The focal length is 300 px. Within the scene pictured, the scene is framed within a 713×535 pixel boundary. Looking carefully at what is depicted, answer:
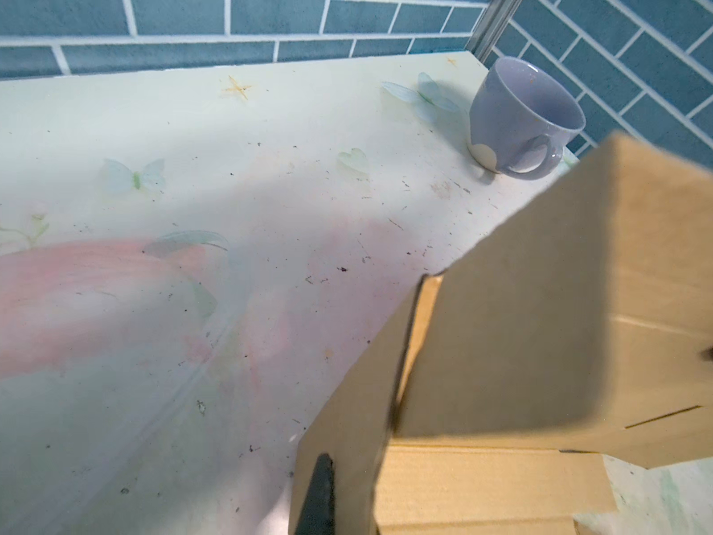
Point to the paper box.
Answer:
(565, 325)

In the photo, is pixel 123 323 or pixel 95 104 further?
pixel 95 104

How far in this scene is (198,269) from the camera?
8.02 inches

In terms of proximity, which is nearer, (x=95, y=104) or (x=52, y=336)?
(x=52, y=336)

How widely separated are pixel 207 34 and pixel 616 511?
1.780 feet

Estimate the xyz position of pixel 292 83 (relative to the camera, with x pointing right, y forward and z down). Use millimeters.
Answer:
(-75, 351, -192)

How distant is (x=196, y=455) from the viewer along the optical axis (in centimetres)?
15.1

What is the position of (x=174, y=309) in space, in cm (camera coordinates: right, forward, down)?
(-11.9, 18.5, 2.6)

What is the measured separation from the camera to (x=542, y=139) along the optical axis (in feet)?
1.110

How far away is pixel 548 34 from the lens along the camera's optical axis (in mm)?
563

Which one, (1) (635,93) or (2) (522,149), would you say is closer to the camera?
(2) (522,149)

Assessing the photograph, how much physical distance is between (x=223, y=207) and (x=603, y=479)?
339 millimetres

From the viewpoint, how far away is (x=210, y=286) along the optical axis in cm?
20.1

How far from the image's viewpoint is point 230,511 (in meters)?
0.144

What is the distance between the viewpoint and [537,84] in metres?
0.399

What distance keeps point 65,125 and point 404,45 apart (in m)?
0.481

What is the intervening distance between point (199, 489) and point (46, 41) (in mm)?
356

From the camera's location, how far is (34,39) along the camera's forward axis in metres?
0.244
